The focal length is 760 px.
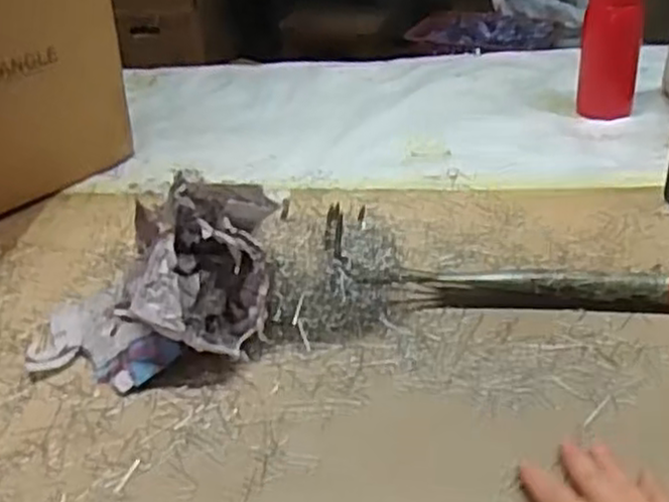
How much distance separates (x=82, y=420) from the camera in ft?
1.73

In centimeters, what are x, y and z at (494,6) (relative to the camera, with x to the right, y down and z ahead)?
(51.4, -78.6, 243.1)

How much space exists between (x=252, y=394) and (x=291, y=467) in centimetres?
7.6

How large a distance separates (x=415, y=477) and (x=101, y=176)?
0.56 m

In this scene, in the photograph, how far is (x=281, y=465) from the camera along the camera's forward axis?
0.48 metres

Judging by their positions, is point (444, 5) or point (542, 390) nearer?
point (542, 390)

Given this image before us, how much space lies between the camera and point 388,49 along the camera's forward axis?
2.30 meters

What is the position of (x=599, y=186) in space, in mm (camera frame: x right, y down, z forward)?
(275, -66, 779)

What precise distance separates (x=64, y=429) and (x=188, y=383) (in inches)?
3.48

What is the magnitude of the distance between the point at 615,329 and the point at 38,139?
59.2cm

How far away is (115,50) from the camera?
836 mm

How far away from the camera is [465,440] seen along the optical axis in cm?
48.9

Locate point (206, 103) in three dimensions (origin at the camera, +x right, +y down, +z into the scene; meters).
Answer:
(-0.178, -0.205, 1.062)

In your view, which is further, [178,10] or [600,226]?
[178,10]

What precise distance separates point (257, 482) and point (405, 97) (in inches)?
26.79

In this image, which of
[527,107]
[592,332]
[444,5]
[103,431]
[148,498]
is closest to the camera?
[148,498]

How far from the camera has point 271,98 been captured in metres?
1.07

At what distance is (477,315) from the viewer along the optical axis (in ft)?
1.99

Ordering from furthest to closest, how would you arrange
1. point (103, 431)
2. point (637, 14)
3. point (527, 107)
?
point (527, 107) → point (637, 14) → point (103, 431)

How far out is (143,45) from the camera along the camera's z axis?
6.626 ft

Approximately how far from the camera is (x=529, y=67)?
1120mm

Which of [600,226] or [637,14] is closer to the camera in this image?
[600,226]

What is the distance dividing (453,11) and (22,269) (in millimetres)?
2008
